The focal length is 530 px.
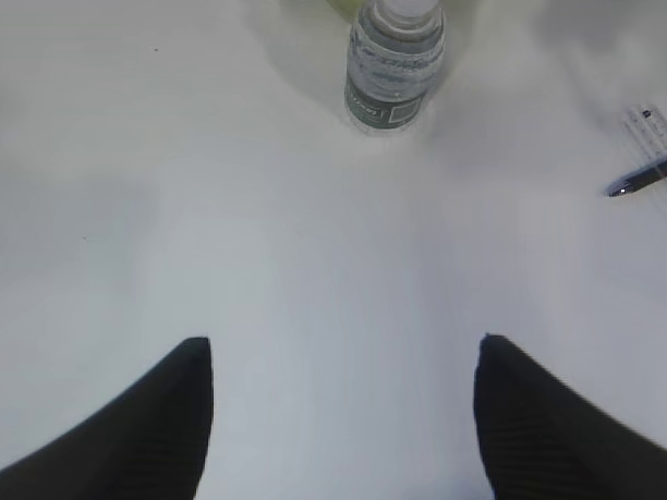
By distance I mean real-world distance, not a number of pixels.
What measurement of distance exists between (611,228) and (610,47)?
0.497 feet

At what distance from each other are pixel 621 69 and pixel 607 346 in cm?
22.5

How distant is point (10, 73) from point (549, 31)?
445 millimetres

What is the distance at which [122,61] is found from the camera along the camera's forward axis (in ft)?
1.444

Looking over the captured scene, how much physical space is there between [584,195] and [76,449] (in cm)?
42.8

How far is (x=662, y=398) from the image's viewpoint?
40.9 centimetres

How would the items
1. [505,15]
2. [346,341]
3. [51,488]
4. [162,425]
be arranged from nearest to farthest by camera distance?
[51,488] < [162,425] < [346,341] < [505,15]

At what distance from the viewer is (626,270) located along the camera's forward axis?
420 mm

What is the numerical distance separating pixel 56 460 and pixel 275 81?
0.401m

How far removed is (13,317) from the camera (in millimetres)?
415

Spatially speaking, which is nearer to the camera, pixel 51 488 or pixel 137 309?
pixel 51 488

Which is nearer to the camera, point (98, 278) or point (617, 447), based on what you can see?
point (617, 447)

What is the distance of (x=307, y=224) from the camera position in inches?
16.69

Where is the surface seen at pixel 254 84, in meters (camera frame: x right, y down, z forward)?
(-0.065, -0.136, 0.438)

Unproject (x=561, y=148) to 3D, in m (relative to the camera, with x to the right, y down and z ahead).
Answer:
(0.184, -0.082, 0.432)

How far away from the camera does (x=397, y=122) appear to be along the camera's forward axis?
1.301 feet

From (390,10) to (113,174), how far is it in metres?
0.264

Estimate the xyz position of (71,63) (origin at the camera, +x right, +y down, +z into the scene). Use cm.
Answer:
(-21.5, -15.3, 44.0)

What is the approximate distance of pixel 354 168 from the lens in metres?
0.430

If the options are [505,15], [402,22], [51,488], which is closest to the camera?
[51,488]

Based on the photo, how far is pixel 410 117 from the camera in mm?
400

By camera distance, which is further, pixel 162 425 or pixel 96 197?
pixel 96 197

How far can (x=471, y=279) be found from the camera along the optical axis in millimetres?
419
